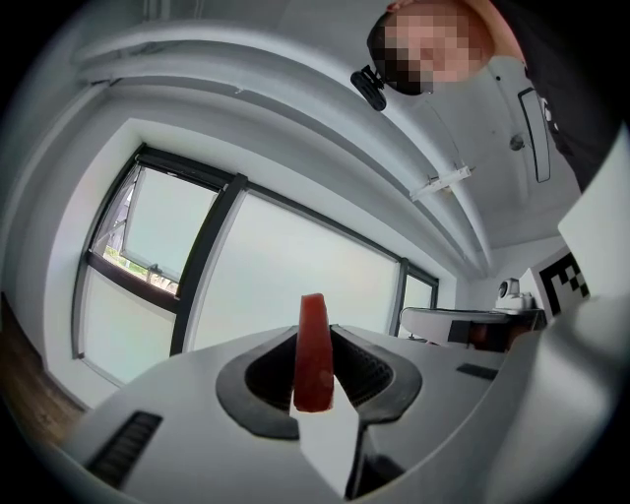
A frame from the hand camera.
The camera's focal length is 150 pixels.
Operator: So how far away from us is point 336,253 in this picture? Reply in plain English.
Robot: I'd say 1158 millimetres.
Operator: What depth does the camera see point 428,172 at? Reply in plain English.
Robot: Estimated at 752 millimetres.
Operator: Tell me which of point 395,305 and point 218,151 is more distant from the lens. Reply in plain English.
Robot: Point 395,305, I'd say.
Operator: Of point 444,306 and point 218,247, which one is farther from the camera? Reply in plain English.
Robot: Point 444,306 is farther.
